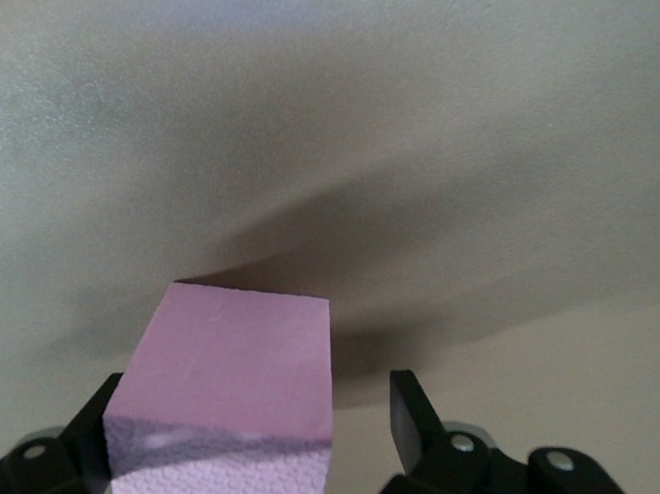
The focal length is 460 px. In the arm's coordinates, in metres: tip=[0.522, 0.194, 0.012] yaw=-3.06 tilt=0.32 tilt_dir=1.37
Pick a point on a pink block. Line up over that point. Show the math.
Pink block: at (222, 403)
Going straight down, the gripper lands at: (270, 343)
Error right in the picture ≈ -0.005 m
Error up in the picture ≈ 0.027 m, ignoring height (the point only appears below the landing spot because of the viewpoint)
Picture right, in the arm's axes = (cos(yaw), sin(yaw)) = (cos(-3.06), sin(-3.06)) = (-0.997, -0.082)
Picture up, in the arm's axes = (-sin(yaw), cos(yaw)) = (0.082, -0.997)
Move = error right * picture right + error up * picture up = -0.005 * (-0.997, -0.082) + 0.027 * (0.082, -0.997) = (0.007, -0.027) m
New position = tip + move = (0.522, 0.194) + (0.007, -0.027) = (0.529, 0.167) m
Distance to move = sqrt(0.007^2 + (-0.027)^2) = 0.028 m
Lined up before moving (within 0.02 m)? 0.028 >= 0.02, so no
